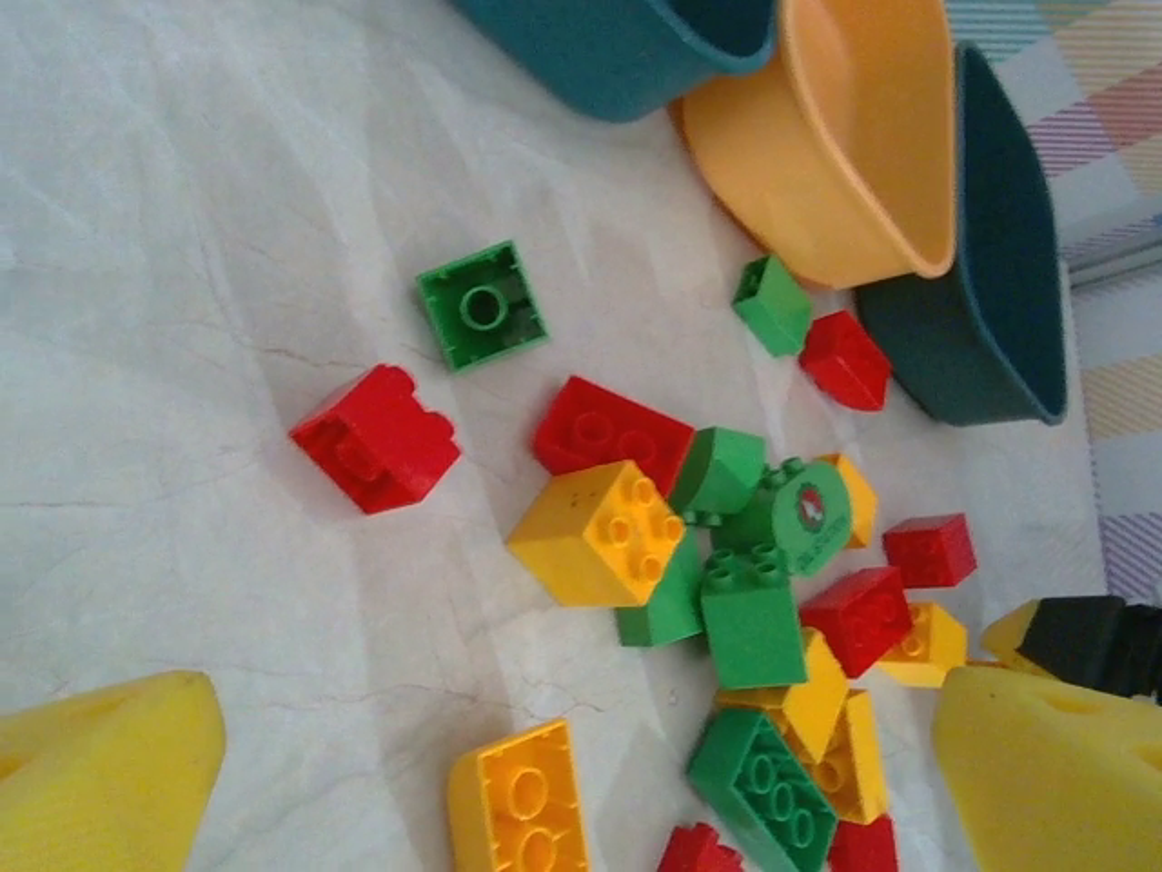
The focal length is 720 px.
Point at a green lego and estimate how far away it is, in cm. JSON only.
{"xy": [478, 298], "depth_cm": 21.9}
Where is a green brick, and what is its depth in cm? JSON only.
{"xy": [748, 604], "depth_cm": 24.7}
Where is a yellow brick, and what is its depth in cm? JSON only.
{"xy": [600, 536], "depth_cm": 20.4}
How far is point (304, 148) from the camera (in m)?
0.21
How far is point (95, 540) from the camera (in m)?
0.16
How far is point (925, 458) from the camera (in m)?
0.45
